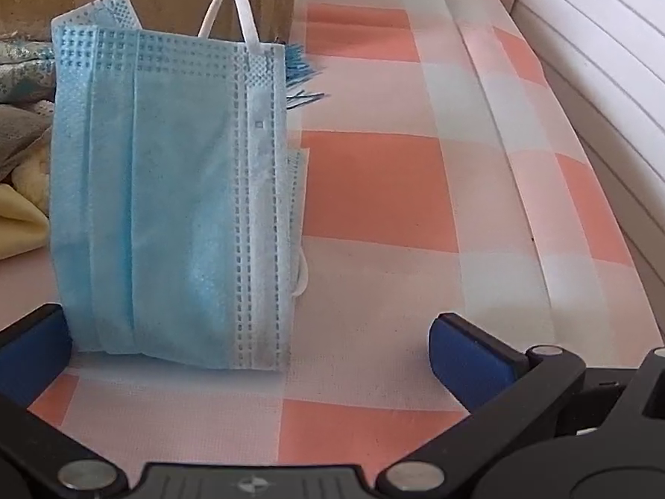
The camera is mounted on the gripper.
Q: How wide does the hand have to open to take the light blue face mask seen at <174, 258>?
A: approx. 6.2 centimetres
